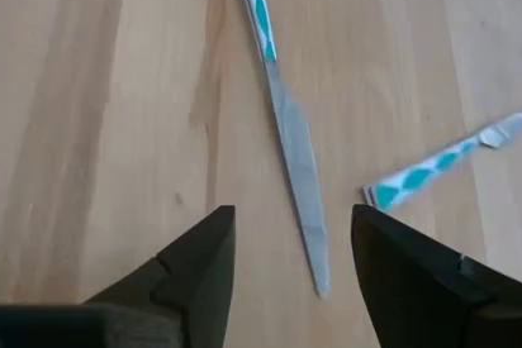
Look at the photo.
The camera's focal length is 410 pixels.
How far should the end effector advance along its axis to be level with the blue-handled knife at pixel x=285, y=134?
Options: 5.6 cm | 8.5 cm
8.5 cm
